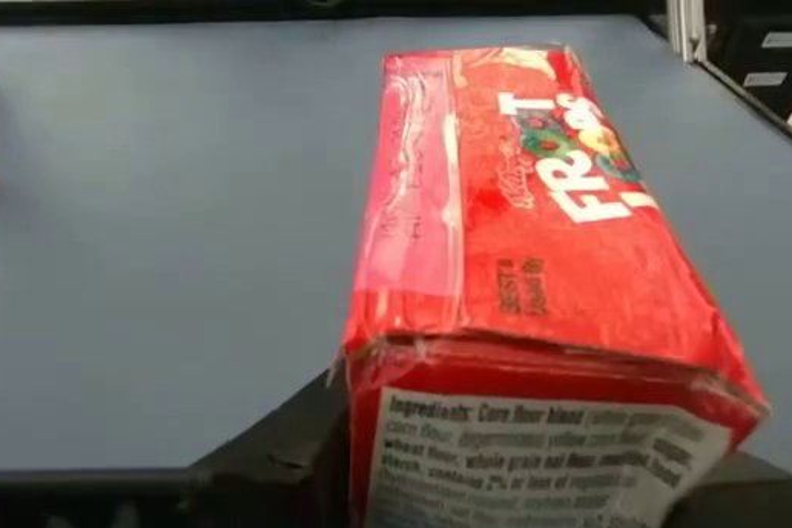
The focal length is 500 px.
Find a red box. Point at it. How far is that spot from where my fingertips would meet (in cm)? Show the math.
Where the fingertips would meet: pixel (451, 368), depth ≈ 11.0 cm
Red box: pixel (556, 398), depth ≈ 5.4 cm
Ahead = object depth - fingertip depth = 5.4 - 11.0 = -5.6 cm
Right of the fingertips ≈ 0.6 cm
Down from the fingertips ≈ -0.6 cm
Straight-line distance = √(ahead² + right² + down²) = √((-5.6)² + 0.6² + (-0.6)²) = 5.7 cm
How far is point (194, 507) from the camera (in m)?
0.04
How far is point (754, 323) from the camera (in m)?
0.22
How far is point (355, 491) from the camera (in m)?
0.07
